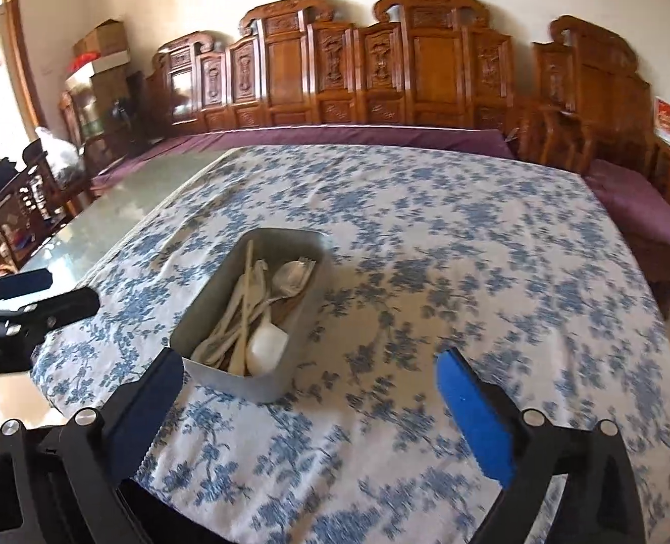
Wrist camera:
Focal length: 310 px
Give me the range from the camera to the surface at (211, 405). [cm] Approximately 27.6cm.
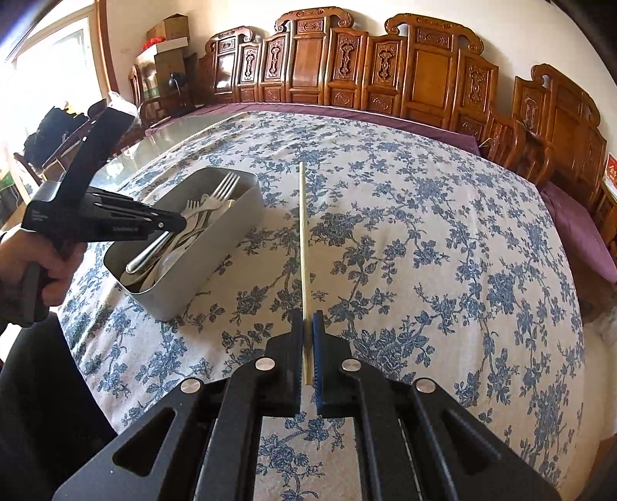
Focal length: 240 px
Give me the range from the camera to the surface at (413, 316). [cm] Approximately 21.1cm.
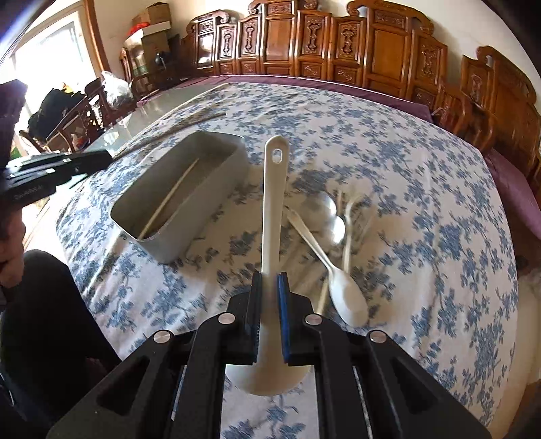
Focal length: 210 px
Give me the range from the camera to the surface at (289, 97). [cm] Approximately 52.3cm.
